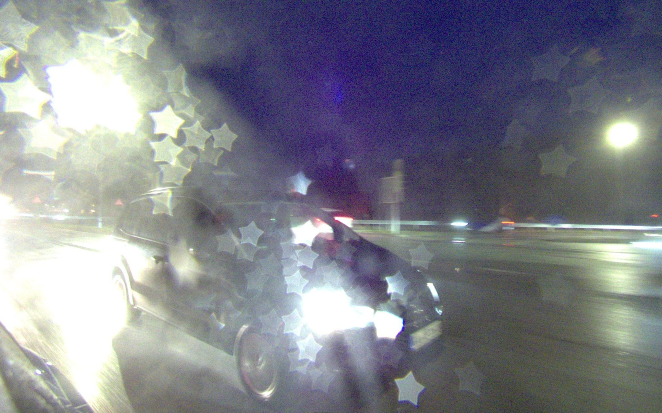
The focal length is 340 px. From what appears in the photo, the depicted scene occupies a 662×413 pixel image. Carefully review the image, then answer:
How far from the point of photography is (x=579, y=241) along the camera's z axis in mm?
16186

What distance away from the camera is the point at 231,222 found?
16.2 feet

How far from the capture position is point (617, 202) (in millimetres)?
72451

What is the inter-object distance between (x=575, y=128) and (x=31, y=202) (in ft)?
157

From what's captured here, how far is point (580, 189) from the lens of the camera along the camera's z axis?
16.3 meters

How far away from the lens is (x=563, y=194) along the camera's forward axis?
1664 cm

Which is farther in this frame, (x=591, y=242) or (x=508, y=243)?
(x=591, y=242)

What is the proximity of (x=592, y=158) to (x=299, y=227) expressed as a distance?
17.1 m

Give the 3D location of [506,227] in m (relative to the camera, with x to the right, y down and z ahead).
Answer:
(13.09, 1.56, 24.91)

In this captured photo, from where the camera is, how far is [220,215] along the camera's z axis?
193 inches

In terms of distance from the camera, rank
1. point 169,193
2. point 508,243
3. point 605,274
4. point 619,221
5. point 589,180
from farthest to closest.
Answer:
point 619,221 > point 589,180 > point 508,243 > point 605,274 > point 169,193

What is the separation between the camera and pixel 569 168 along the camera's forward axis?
54.0ft

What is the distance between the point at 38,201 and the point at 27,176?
2.75 meters

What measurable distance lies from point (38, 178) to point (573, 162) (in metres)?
47.6

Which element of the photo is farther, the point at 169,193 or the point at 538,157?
the point at 538,157

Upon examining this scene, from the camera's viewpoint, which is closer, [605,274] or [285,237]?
[285,237]

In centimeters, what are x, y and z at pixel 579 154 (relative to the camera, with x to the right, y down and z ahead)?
(1190, -235, 1618)

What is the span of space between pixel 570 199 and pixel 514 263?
10124 mm

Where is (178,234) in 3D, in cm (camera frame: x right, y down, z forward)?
(-230, 45, 536)

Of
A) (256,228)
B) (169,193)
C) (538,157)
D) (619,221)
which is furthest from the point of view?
(619,221)

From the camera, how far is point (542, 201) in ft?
56.6

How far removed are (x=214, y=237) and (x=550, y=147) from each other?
679 inches

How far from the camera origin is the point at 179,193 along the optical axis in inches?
159
